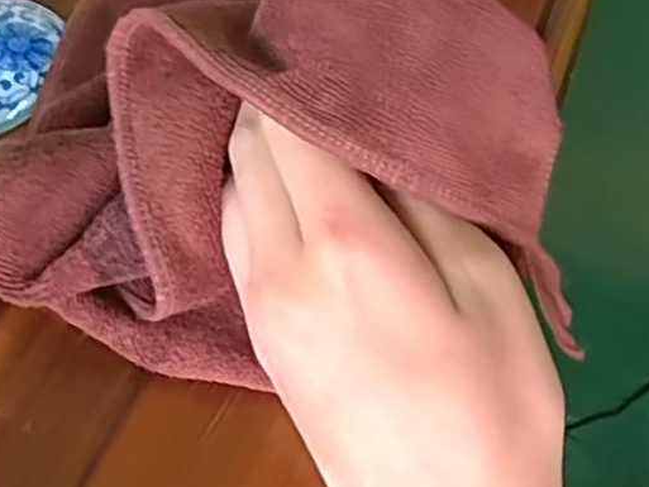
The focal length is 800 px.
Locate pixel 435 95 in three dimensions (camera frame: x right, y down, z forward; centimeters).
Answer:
(2.6, -3.5, 18.6)

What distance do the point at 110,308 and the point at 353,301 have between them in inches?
3.35

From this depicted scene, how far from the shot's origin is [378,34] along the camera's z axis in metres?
0.184

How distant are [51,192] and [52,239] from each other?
0.013 meters

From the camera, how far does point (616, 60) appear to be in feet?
3.825

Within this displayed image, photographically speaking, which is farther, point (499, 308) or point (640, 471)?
point (640, 471)

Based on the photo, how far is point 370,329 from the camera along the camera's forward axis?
0.590ft

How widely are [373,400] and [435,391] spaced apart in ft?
0.047

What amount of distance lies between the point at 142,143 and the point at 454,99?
0.277 feet

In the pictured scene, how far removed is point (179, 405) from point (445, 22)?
12.9 centimetres

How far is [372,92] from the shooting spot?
185mm

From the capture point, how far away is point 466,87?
19.1 centimetres

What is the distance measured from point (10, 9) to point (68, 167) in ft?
0.396

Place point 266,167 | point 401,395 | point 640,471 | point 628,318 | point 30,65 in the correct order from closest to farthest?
point 401,395 < point 266,167 < point 30,65 < point 640,471 < point 628,318

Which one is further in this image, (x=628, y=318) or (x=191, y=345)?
(x=628, y=318)

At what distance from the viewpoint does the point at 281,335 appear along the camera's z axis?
19.7 cm

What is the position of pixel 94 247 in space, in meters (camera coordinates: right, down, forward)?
(-0.062, 0.001, 0.223)

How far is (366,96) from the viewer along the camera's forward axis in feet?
0.610

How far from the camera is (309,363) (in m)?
0.192

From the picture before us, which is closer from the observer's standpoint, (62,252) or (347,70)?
(347,70)

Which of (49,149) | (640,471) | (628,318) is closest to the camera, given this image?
(49,149)

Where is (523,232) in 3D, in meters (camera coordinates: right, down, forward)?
(0.052, -0.003, 0.208)

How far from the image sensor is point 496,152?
204 millimetres
